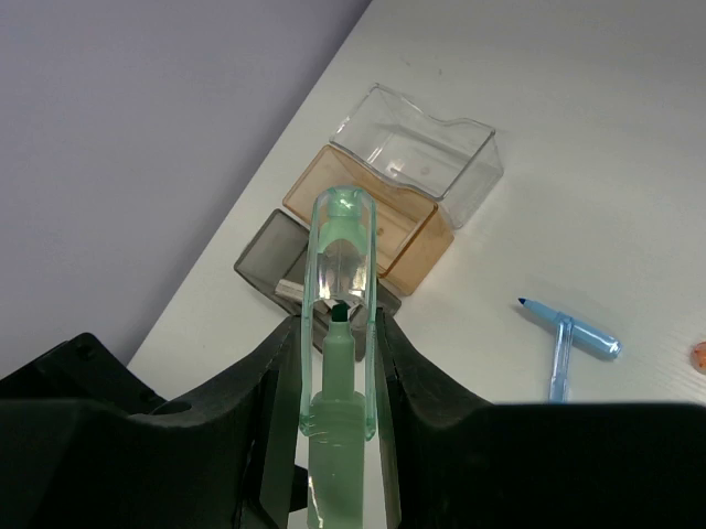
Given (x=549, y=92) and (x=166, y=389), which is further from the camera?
(x=166, y=389)

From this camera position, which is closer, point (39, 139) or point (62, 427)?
point (62, 427)

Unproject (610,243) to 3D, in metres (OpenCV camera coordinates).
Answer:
(0.207, -0.020, 0.350)

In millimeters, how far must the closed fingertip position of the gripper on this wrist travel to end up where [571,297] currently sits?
269

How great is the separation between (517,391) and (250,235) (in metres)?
0.370

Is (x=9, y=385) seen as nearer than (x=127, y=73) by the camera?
Yes

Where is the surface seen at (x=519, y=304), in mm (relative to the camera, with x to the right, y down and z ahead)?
(138, 31, 367)

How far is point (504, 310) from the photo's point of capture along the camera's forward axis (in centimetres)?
37.1

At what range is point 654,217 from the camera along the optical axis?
0.341m

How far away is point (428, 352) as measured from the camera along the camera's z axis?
15.36 inches

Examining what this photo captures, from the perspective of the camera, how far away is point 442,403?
0.245ft

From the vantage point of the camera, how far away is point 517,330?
0.360m

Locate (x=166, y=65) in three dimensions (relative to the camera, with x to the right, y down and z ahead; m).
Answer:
(-0.213, -0.228, 0.487)

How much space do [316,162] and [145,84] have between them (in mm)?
215

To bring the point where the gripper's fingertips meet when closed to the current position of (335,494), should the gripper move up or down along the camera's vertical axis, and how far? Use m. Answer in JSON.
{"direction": "down", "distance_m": 0.057}

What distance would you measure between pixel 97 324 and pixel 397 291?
40.5 centimetres

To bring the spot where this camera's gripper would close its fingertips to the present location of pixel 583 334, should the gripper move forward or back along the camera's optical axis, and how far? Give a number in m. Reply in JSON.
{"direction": "forward", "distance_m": 0.168}

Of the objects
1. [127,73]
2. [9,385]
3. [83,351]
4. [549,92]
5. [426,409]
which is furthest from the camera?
[127,73]

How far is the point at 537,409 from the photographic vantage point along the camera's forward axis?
0.034 metres

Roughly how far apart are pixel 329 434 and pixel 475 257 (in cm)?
29.2

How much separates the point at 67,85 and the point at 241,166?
0.223m

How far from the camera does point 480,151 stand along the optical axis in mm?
366

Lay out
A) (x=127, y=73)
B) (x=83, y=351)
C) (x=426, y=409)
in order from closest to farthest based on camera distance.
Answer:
(x=426, y=409), (x=83, y=351), (x=127, y=73)

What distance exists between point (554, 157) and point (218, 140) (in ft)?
1.334

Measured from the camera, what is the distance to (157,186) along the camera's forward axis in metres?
0.540

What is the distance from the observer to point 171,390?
528mm

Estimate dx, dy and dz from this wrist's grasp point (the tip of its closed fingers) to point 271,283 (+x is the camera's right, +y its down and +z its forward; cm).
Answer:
(-8.8, -0.1, 33.9)
